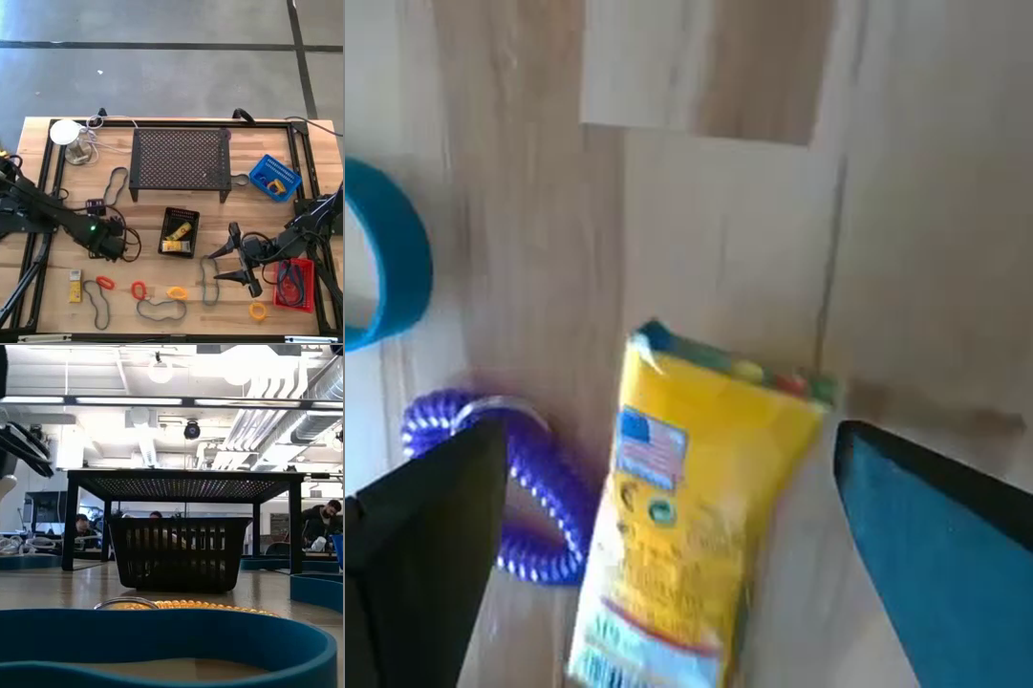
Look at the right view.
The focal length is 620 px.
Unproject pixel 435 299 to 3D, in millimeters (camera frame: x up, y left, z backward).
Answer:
(11, 61, -142)

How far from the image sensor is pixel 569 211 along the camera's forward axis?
0.12 m

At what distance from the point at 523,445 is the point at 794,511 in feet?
0.20

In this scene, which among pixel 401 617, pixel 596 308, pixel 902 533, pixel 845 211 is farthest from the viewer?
pixel 596 308

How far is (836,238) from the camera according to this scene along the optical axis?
0.365 ft

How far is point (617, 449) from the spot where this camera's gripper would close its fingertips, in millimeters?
11

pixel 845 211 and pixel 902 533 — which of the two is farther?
pixel 845 211

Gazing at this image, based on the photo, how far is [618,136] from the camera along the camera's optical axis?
0.385 ft

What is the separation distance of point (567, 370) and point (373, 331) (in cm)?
4.6

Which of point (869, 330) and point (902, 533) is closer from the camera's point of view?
point (902, 533)

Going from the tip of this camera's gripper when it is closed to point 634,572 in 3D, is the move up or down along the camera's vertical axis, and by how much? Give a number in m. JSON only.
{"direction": "down", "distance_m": 0.024}

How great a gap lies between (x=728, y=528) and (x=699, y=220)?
0.06 meters

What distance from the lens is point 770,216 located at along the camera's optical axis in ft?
0.37

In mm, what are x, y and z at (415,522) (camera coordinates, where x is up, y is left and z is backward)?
(-20, 31, -67)

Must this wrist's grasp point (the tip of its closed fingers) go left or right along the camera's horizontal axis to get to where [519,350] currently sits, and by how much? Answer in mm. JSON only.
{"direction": "left", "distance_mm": 35}

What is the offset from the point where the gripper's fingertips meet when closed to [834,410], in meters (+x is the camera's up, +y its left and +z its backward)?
(0.007, -0.031, -0.011)

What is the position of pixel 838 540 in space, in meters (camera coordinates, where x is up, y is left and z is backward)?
(-0.040, -0.030, -0.129)

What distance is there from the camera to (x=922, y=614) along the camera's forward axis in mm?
85

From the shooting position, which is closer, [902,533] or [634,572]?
[902,533]

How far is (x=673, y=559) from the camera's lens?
0.379ft

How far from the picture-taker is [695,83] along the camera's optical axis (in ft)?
0.36

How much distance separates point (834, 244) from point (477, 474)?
0.07 m

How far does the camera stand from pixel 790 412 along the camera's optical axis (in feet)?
0.34

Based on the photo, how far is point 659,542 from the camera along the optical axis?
0.12 m

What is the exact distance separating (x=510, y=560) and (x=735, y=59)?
12.1 cm

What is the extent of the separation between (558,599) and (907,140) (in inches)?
5.23

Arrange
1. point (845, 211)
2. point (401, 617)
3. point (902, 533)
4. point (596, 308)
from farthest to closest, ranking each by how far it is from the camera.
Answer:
point (596, 308) > point (845, 211) > point (902, 533) > point (401, 617)
